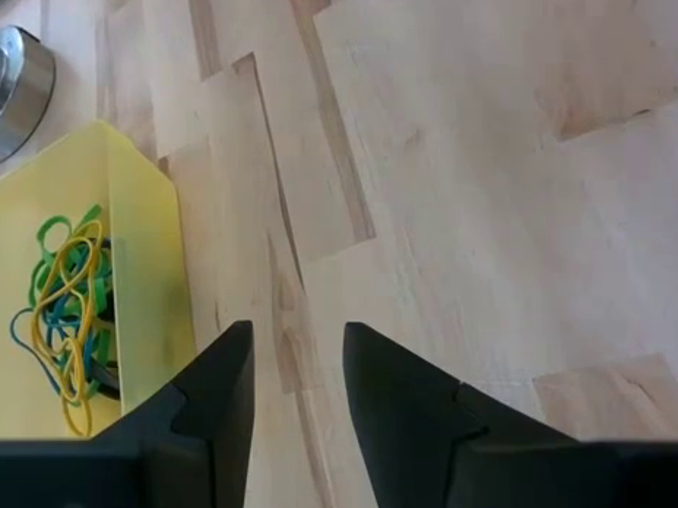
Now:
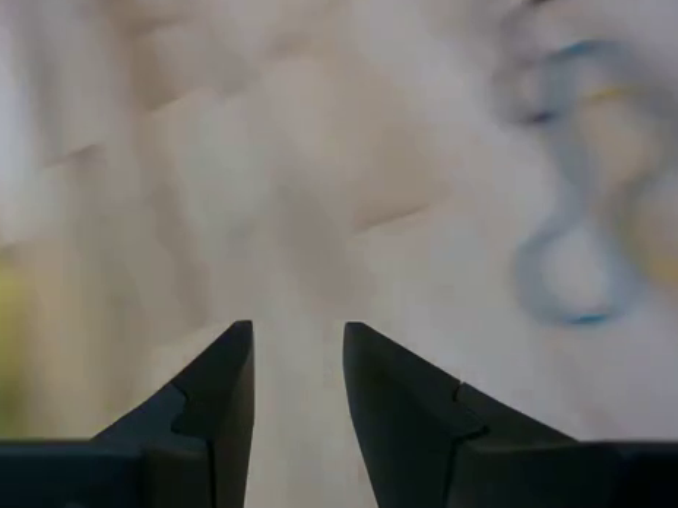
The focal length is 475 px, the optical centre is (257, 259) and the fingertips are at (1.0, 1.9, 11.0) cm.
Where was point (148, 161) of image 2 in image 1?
[308, 68]
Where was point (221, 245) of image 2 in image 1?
[388, 156]
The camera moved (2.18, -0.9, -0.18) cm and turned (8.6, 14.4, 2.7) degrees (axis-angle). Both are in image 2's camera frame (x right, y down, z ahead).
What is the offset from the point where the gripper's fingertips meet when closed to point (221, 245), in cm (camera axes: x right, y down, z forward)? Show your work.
In image 1: (388, 156)
Lens distortion: small
Corrected for the turn = (388, 156) rotated by (-8.6, -14.4, -2.7) degrees = (261, 228)
Parallax in x = 261 − 221 = 40 px
Pixels from centre = 261 − 257 = 4 px
Depth = (focal length × move right − pixels from centre × move ahead) / parallax = (475 × 2.18 − 4 × (-0.18)) / 40 = (1035.5 − (-0.72)) / 40 = 1036.22 / 40 = 25.9 cm
Right of the camera = (x − centre x) × depth / focal length = (221 − 257) × 25.9 / 475 = -2.0 cm
Down from the camera = (y − centre y) × depth / focal length = (245 − 259) × 25.9 / 475 = -0.8 cm
From the fingertips = (right, down, depth) − fingertips = (-2.0, -0.8, 25.9) − (1.0, 1.9, 11.0) = (-3.0, -2.7, 14.9) cm
Is that point where the fingertips would close? no
